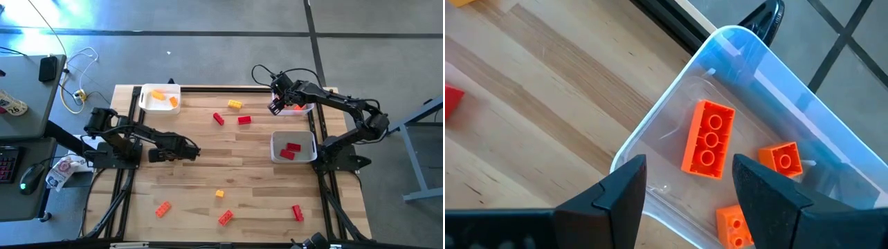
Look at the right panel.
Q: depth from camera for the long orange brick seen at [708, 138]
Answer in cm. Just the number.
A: 20.3
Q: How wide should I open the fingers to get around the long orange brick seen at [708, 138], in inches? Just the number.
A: 1.4
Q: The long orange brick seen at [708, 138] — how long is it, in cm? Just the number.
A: 6.5
